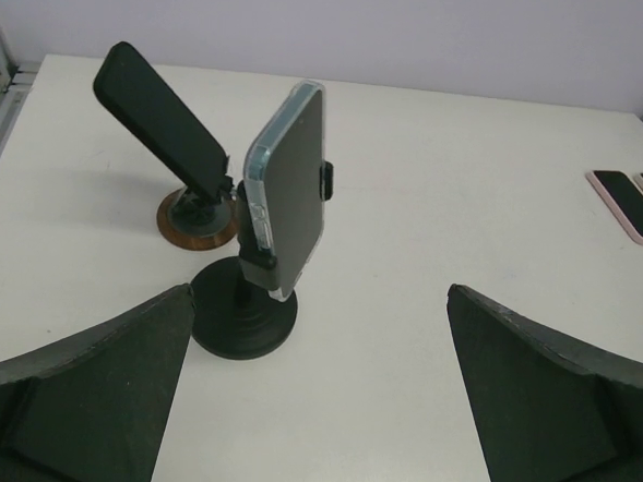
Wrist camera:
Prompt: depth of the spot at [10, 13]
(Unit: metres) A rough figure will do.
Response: Maybe 0.59 metres.

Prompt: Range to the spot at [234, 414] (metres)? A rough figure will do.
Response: The spot at [234, 414] sits about 0.37 metres away.

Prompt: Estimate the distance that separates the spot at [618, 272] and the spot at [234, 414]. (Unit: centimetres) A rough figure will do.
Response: It comes to 54 centimetres.

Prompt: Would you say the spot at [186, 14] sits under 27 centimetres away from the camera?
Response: Nope.

